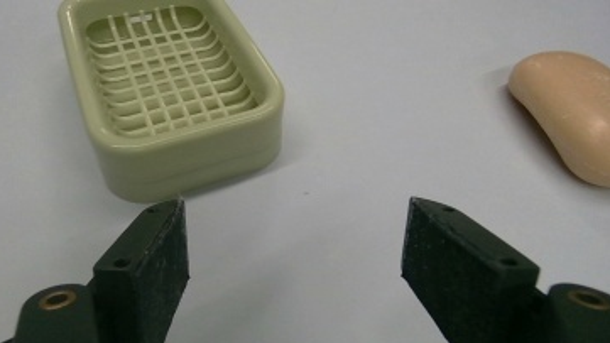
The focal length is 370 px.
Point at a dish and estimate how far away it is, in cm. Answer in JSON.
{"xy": [169, 88], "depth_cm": 18.5}
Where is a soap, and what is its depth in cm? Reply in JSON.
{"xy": [577, 110], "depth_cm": 18.1}
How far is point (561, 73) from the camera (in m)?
0.197
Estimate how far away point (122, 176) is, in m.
0.150
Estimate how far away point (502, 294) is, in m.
0.067
